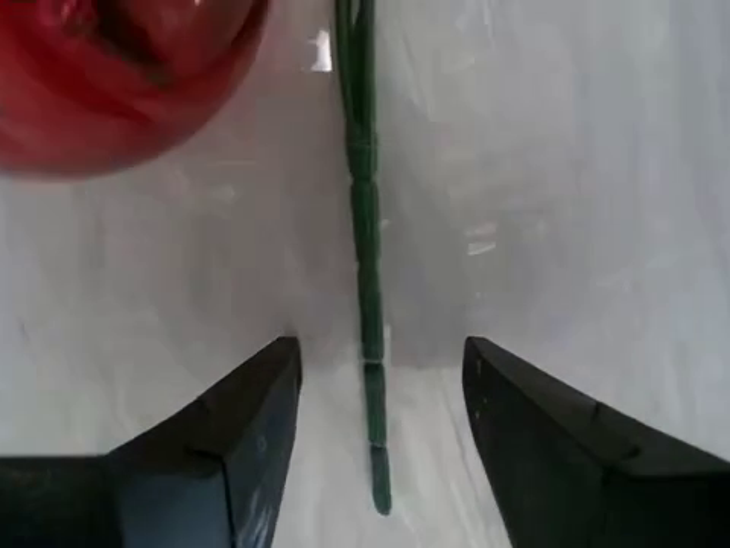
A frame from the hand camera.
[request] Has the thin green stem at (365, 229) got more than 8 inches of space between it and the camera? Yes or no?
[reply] No
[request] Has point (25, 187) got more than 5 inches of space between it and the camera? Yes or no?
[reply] No
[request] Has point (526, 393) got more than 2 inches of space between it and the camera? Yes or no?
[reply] Yes
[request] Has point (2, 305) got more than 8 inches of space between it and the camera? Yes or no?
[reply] No
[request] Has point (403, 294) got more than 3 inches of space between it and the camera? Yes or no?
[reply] Yes
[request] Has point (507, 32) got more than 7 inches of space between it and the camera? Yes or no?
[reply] No
